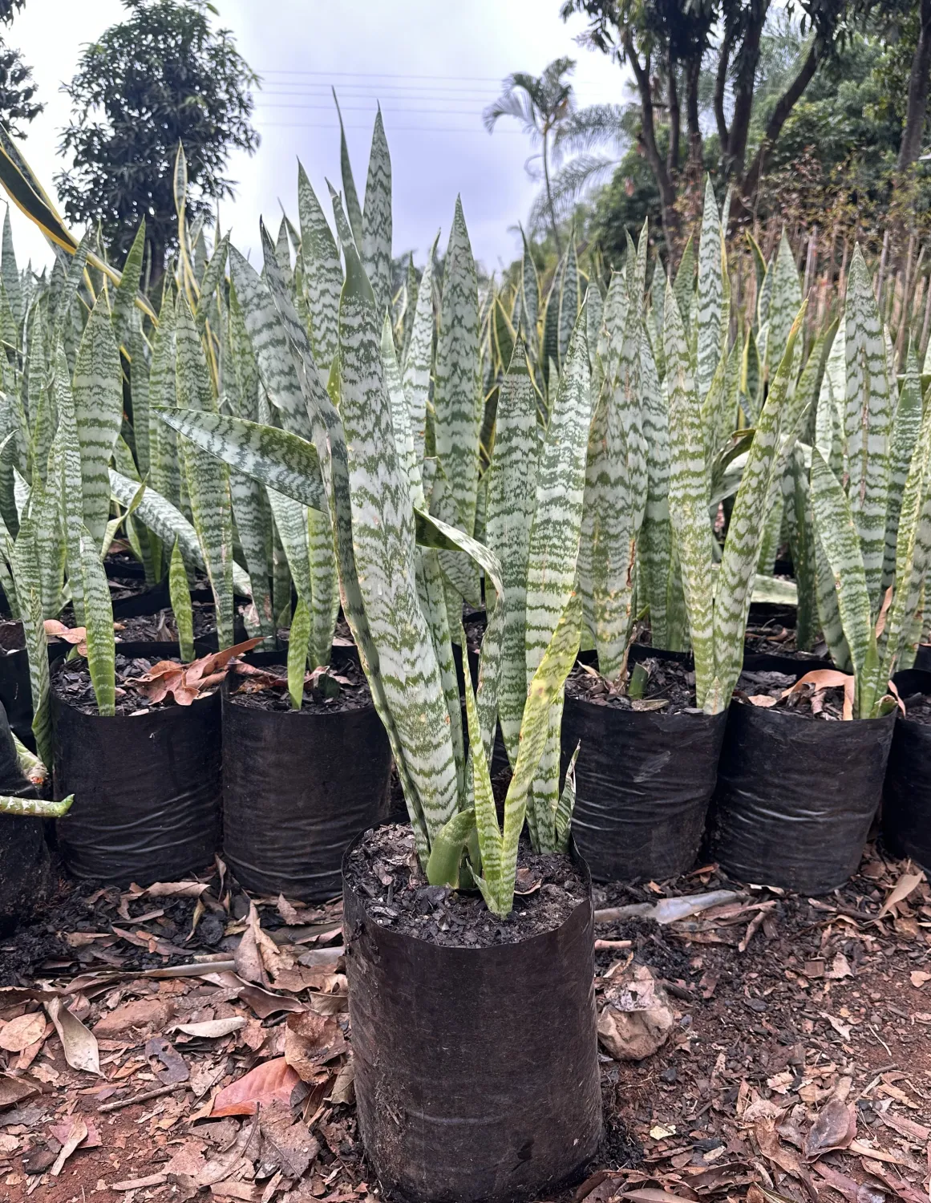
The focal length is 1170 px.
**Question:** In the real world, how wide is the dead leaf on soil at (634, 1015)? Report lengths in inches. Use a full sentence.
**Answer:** The estimated width of the dead leaf on soil at (634, 1015) is 2.4 in.

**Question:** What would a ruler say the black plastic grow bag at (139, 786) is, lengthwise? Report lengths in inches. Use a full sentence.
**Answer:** The object referred to as the black plastic grow bag at (139, 786) is roughly 9.7 in long.

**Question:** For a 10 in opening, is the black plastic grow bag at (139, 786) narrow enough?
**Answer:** Yes

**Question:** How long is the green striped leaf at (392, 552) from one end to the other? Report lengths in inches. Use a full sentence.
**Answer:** The longest visible dimension of the green striped leaf at (392, 552) is 15.5 in.

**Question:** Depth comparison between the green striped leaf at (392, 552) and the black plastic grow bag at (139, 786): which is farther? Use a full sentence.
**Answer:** Of the green striped leaf at (392, 552) and the black plastic grow bag at (139, 786), the camera is farther from the black plastic grow bag.

